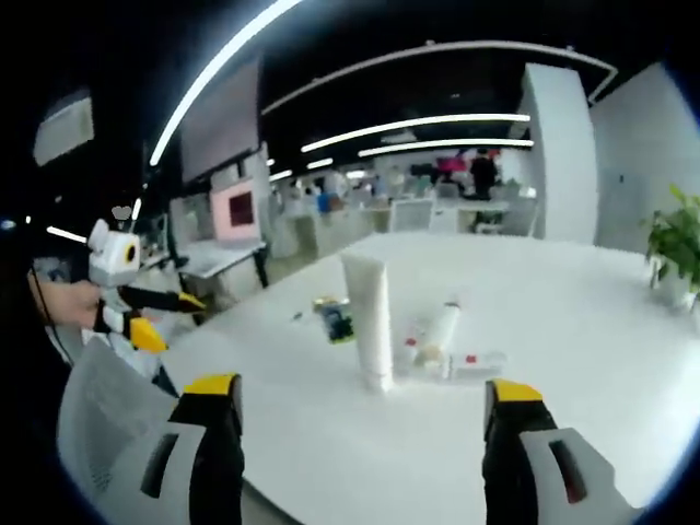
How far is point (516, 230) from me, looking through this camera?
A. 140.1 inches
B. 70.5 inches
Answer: B
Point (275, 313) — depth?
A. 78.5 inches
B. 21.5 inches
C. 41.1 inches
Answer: B
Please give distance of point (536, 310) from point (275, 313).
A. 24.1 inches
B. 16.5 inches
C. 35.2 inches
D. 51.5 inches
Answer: A
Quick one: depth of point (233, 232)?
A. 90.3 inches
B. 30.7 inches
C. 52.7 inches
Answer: B
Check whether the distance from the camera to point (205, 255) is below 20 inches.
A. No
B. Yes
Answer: A
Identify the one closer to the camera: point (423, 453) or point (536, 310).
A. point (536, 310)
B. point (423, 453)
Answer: B
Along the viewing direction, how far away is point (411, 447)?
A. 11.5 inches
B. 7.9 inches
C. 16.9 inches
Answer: B
